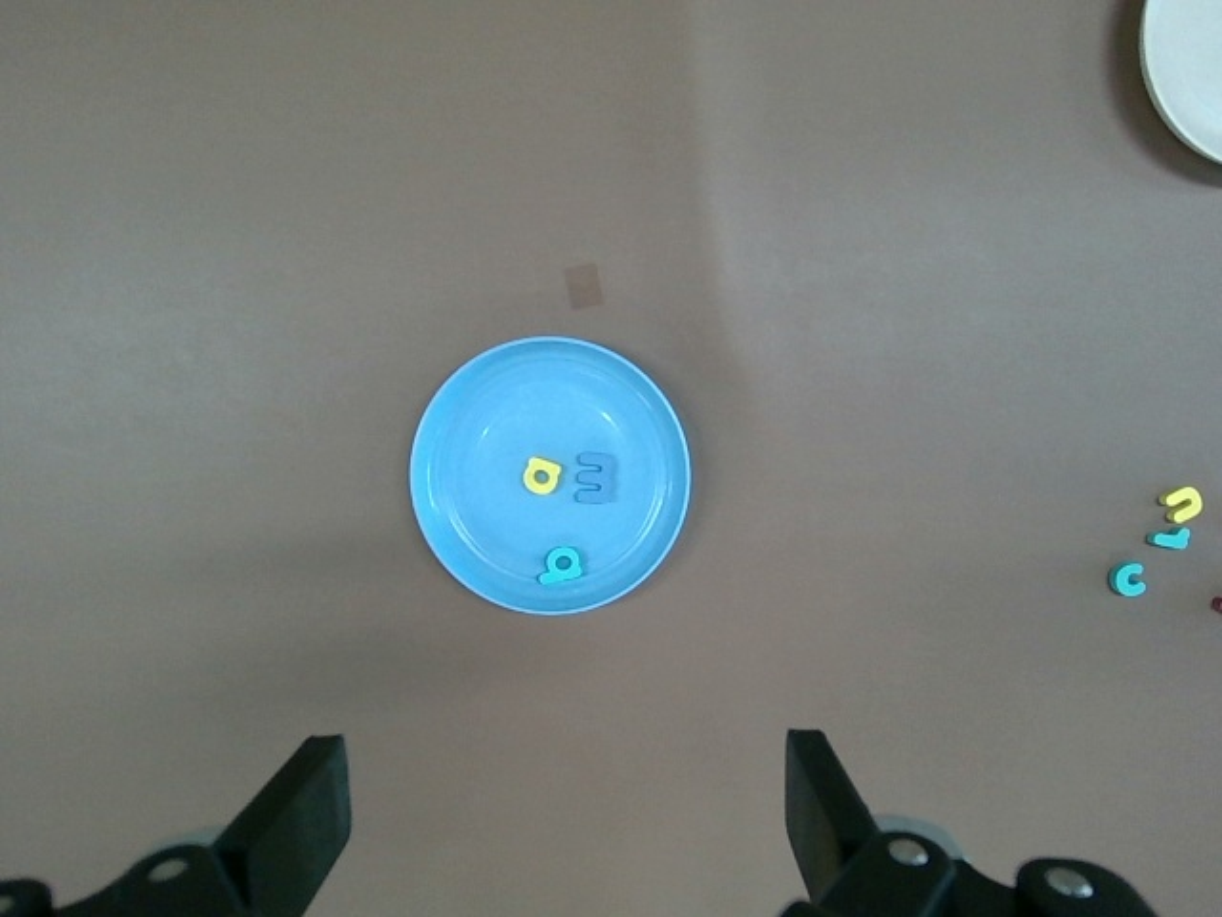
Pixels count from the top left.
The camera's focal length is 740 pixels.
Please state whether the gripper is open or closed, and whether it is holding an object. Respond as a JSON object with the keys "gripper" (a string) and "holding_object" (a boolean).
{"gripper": "open", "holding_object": false}
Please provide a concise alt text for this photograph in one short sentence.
A blue plate holding small letter-shaped pieces sits on a plain surface in front of two dark gripper fingers.
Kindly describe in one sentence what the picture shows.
The picture shows a brownish-grey surface viewed from above, with a round blue plate bearing three letter-shaped pieces near the centre, further small colourful pieces at the right, part of a white round object in the upper right corner, and two black gripper fingers along the lower edge.
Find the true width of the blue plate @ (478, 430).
20.0 centimetres.
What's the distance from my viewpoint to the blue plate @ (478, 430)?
53.7 centimetres.
